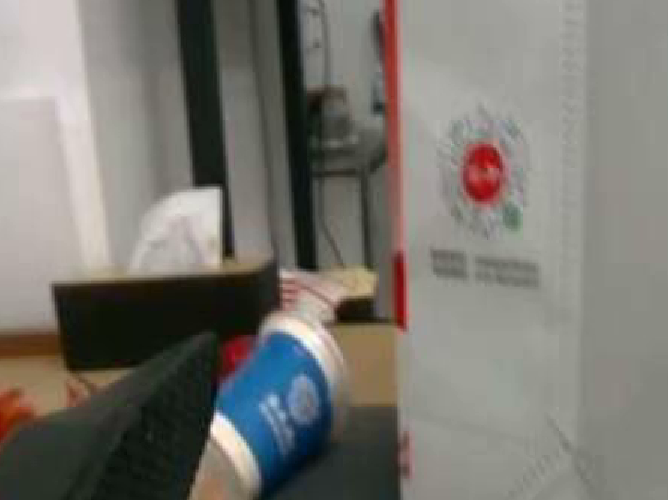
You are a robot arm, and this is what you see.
3D dist the bag at (x=629, y=354) to the spot at pixel (x=539, y=383) = 4.3 cm
camera proximity the spot at pixel (x=122, y=56) vs the bag at (x=629, y=354) = The bag at (x=629, y=354)
real distance the spot at pixel (x=51, y=123) to the spot at pixel (x=196, y=86) = 19.5 cm
the spot at pixel (x=641, y=271) depth (from camera) = 25.7 cm
depth at the spot at pixel (x=196, y=86) = 100.7 cm
the spot at pixel (x=463, y=208) z distance from camera = 31.6 cm
the spot at pixel (x=51, y=123) distance from lens = 87.8 cm
camera proximity the spot at pixel (x=322, y=463) vs the spot at pixel (x=539, y=383) = The spot at pixel (x=539, y=383)
